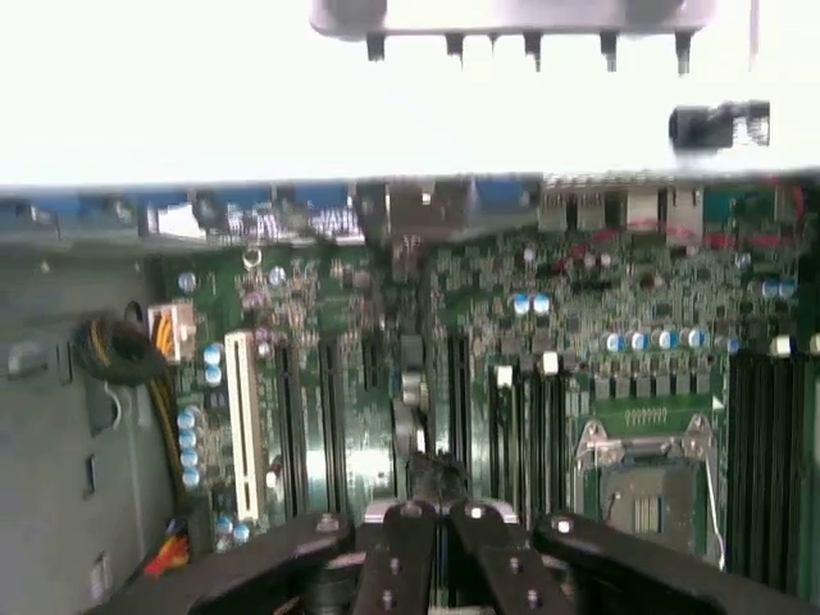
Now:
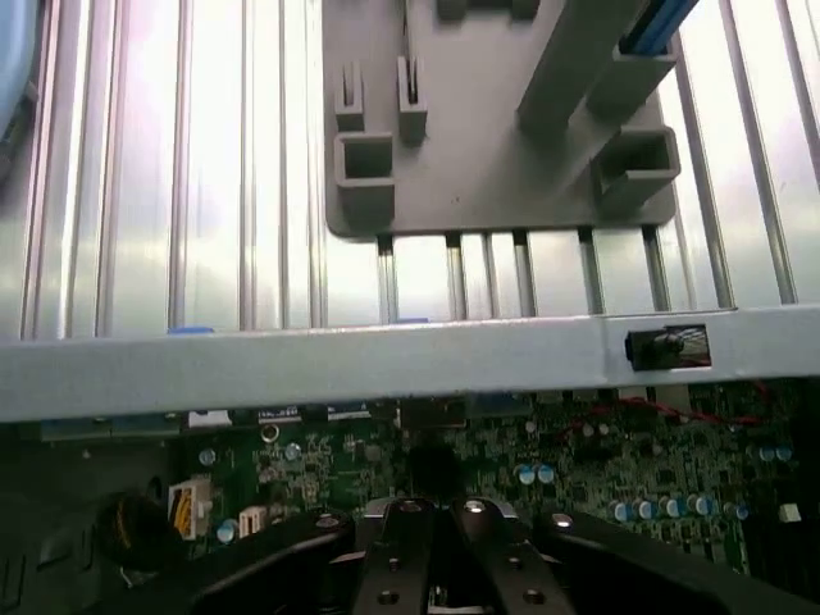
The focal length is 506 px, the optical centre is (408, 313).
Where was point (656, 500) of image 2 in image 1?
[649, 332]
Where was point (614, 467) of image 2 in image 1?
[611, 299]
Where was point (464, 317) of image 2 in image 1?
hidden
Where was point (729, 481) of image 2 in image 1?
[725, 316]
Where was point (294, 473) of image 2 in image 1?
[279, 299]
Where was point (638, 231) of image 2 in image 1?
[671, 38]
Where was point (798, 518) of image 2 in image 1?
[788, 350]
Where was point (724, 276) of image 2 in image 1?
hidden
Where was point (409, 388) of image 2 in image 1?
[402, 170]
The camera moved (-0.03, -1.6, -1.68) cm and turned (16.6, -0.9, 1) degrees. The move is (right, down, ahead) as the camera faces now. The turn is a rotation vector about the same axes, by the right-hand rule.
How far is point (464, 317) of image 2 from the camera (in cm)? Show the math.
Same point in image 1: hidden, so can't triangulate
Depth by eye: about 29.0 cm
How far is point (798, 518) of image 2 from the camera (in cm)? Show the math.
Same point in image 1: (788, 350)
Lens distortion: small
With the camera's turn undone = (788, 350) rotated by (-16.6, 0.9, -1) degrees = (828, 499)
Shift in x = 828 - 798 = 30 px
Pixels from centre = 828 - 408 = 420 px
Depth = (focal length * move right - pixels from centre * move ahead) / shift = (506 * (-0.03) - 420 * (-1.68)) / 30 = (-15.18 - (-705.6)) / 30 = 690.42 / 30 = 23.0 cm
